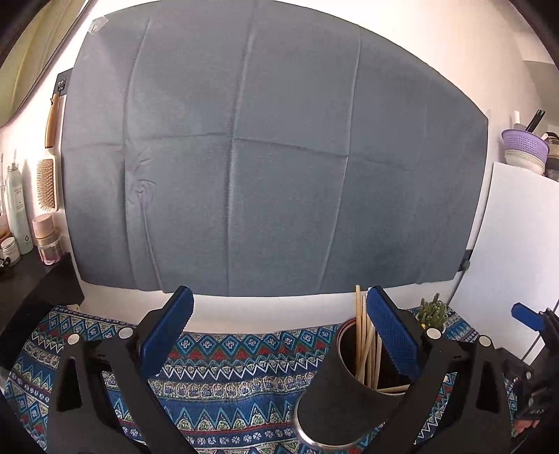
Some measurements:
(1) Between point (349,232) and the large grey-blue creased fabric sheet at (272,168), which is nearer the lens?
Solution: The large grey-blue creased fabric sheet at (272,168).
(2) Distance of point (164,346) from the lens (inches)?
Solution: Around 2.8in.
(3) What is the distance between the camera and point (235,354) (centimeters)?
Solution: Around 29.8cm.
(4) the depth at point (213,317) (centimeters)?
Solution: Around 43.4cm.
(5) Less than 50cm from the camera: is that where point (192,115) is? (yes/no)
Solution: Yes.
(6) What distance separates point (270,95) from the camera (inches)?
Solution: Around 12.1in.
